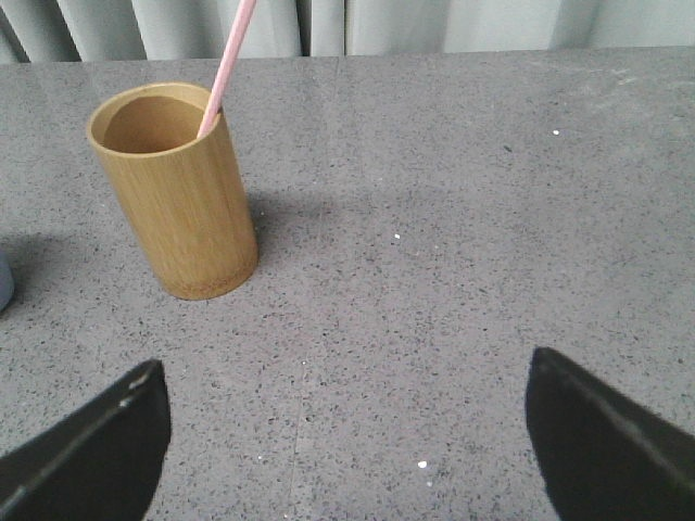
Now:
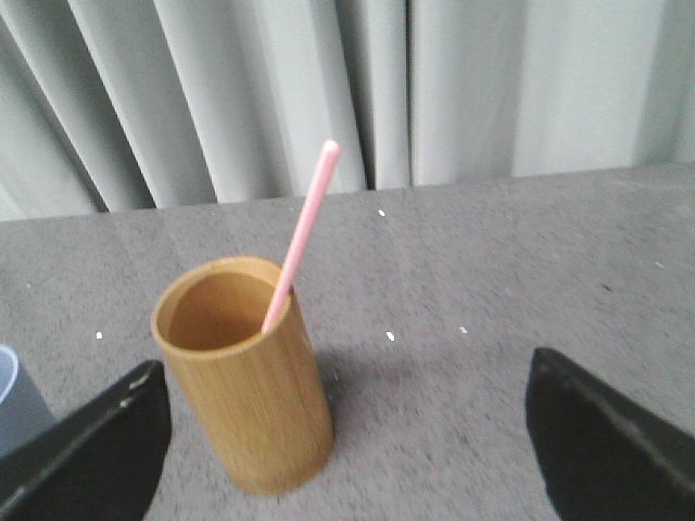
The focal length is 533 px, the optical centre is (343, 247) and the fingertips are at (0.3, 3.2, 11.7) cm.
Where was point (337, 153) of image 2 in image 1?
out of view
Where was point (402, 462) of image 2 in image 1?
[316, 275]
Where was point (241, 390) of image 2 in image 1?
[173, 192]
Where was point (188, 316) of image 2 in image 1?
[121, 132]
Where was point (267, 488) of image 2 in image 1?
[197, 292]
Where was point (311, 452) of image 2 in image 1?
[237, 262]
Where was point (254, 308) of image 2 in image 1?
[185, 133]
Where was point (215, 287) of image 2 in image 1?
[147, 109]
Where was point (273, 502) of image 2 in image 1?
[202, 303]
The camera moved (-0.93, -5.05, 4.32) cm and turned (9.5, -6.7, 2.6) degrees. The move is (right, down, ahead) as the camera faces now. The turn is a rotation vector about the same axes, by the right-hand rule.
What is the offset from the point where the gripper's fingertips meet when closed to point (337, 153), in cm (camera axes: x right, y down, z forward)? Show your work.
Match in image 1: out of view, so can't triangulate
Estimated depth ≈ 24.0 cm
Right of the camera = (x − centre x) × depth / focal length = (337 − 343) × 24.0 / 533 = -0.3 cm
Down from the camera = (y − centre y) × depth / focal length = (153 − 247) × 24.0 / 533 = -4.2 cm
From the fingertips = (right, down, depth) − fingertips = (-0.3, -4.2, 24.0) − (0.3, 3.2, 11.7) = (-0.6, -7.4, 12.3) cm
Between the fingers? no
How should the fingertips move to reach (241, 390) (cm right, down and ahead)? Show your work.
Match in image 1: (173, 192)
Lens distortion: small
Without the rotation = (173, 192) rotated by (-9.5, 6.7, -2.6) degrees = (240, 287)
Parallax in y = 287 − 390 = -103 px
Pixels from centre = 287 − 247 = 40 px
Depth = (focal length × move down − pixels from centre × move ahead) / parallax = (533 × (-5.05) − 40 × 4.32) / (-103) = (-2691.65 − 172.8) / (-103) = -2864.45 / (-103) = 27.8 cm
Right of the camera = (x − centre x) × depth / focal length = (241 − 343) × 27.8 / 533 = -5.3 cm
Down from the camera = (y − centre y) × depth / focal length = (390 − 247) × 27.8 / 533 = 7.5 cm
From the fingertips = (right, down, depth) − fingertips = (-5.3, 7.5, 27.8) − (0.3, 3.2, 11.7) = (-5.6, 4.3, 16.1) cm
Between the fingers? no
